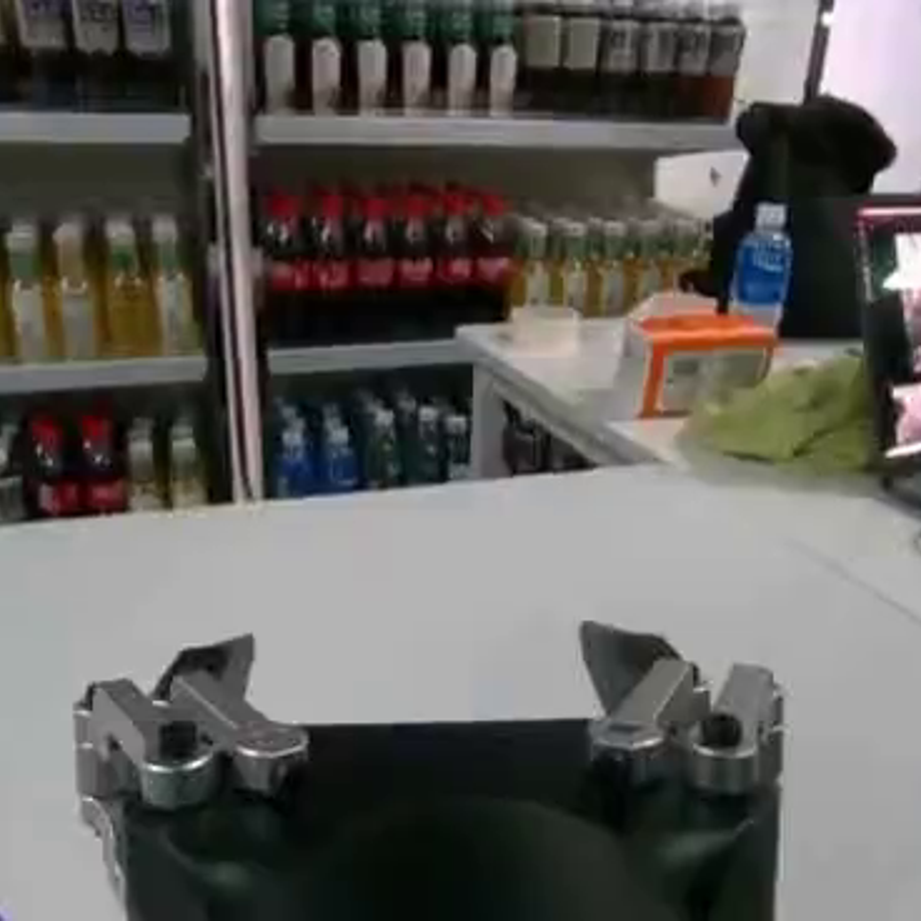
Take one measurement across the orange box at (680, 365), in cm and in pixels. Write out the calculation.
Physical span: about 15.8 cm
Endpoints: (619, 365), (769, 365)
Apparent span = 769 - 619 = 150 px
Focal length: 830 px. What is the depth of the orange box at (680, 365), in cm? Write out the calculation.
Depth = focal length * physical span / apparent span = 830 * 15.8 / 150 = 87.4 cm
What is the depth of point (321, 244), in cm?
135.4
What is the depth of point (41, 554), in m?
0.564
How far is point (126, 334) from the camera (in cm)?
130.9
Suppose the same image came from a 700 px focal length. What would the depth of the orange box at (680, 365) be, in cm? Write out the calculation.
Depth = focal length * physical span / apparent span = 700 * 15.8 / 150 = 73.7 cm
